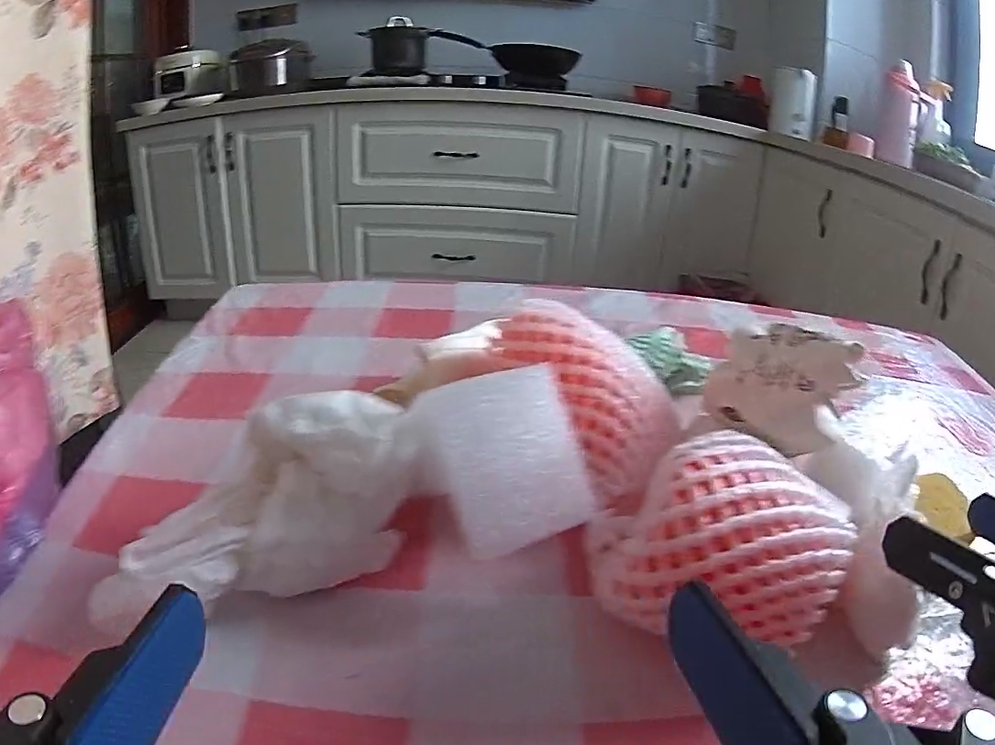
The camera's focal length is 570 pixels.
### If this photo were flipped left to right, would the white foam block at (514, 462) appear to the right or left of the white crumpled tissue?
left

### In a photo editor, should I drag the white foam block at (514, 462) left or right to bring it horizontally closer to the white crumpled tissue?
left

